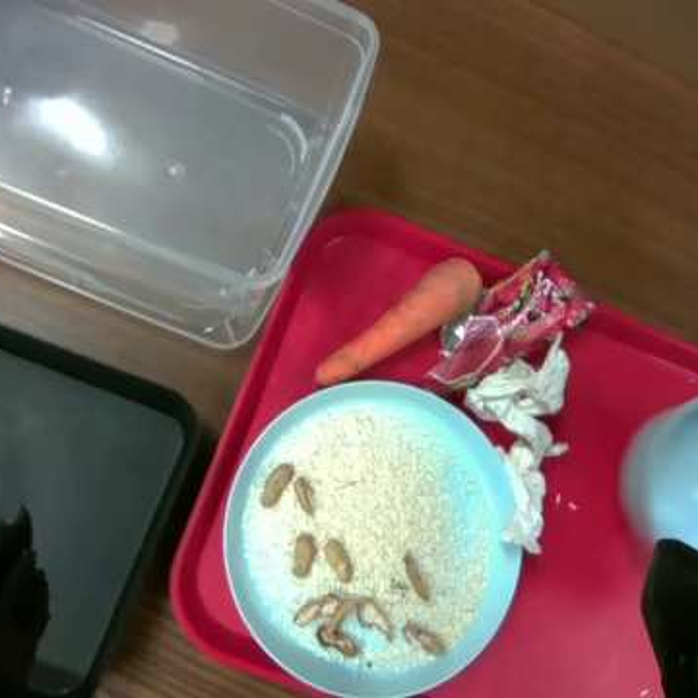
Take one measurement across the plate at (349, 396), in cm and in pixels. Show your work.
Actual size ≈ 17.1 cm
Edge pixels: (225, 539), (499, 539)
Apparent size = 499 − 225 = 274 px
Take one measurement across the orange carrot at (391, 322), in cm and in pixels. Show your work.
Actual size ≈ 11.9 cm
Edge pixels: (322, 363), (478, 273)
Apparent size = √((478 − 322)² + (363 − 273)²) = 180 px
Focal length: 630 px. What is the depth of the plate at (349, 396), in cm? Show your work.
Distance = focal length × actual size ÷ apparent size = 630 × 17.1 ÷ 274 = 39.3 cm
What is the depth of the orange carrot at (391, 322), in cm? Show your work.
Distance = focal length × actual size ÷ apparent size = 630 × 11.9 ÷ 180 = 41.6 cm
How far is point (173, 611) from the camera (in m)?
0.363
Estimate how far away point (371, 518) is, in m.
0.390
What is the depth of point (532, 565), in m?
0.412
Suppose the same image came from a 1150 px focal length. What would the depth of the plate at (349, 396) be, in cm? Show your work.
Distance = focal length × actual size ÷ apparent size = 1150 × 17.1 ÷ 274 = 71.8 cm
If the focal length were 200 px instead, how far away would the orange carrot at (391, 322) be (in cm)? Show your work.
Distance = focal length × actual size ÷ apparent size = 200 × 11.9 ÷ 180 = 13.2 cm
